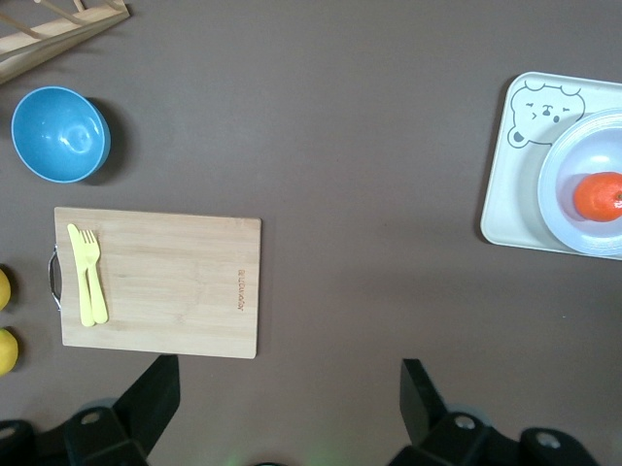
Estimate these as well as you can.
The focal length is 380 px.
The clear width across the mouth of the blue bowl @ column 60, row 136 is 12 cm.
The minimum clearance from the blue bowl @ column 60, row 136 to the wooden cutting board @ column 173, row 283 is 5 cm.
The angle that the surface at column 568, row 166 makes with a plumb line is 89 degrees.
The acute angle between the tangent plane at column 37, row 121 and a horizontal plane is 41 degrees.
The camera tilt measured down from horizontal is 81 degrees.
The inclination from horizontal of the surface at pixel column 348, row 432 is 0 degrees.
